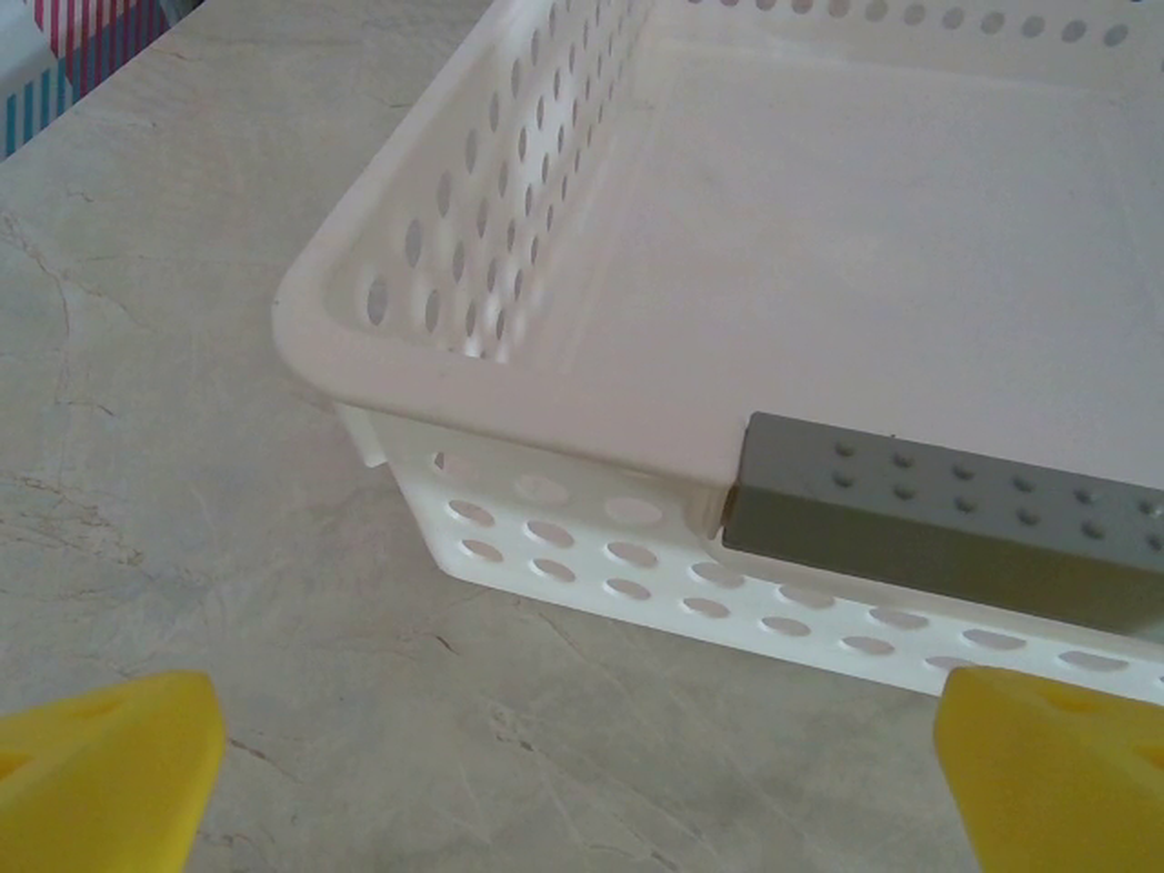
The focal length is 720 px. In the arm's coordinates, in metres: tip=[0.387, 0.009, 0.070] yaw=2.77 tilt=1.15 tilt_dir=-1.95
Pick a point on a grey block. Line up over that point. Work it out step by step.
Grey block: pixel (946, 517)
Going straight down, the gripper lands at: (571, 807)
Gap right in the picture ≈ 0.041 m
Gap up in the picture ≈ 0.011 m
Picture right, in the arm's axes = (cos(yaw), sin(yaw)) = (cos(2.77), sin(2.77)) = (-0.932, 0.363)
Picture up, in the arm's axes = (-sin(yaw), cos(yaw)) = (-0.363, -0.932)
Move = gap right × picture right + gap up × picture up = 0.041 × (-0.932, 0.363) + 0.011 × (-0.363, -0.932) = (-0.042, 0.005) m
Target = tip + move = (0.387, 0.009) + (-0.042, 0.005) = (0.345, 0.014) m
Distance to move = √((-0.042)² + 0.005²) = 0.042 m
Already lined up (within 0.02 m)? 0.042 ≥ 0.02, so no
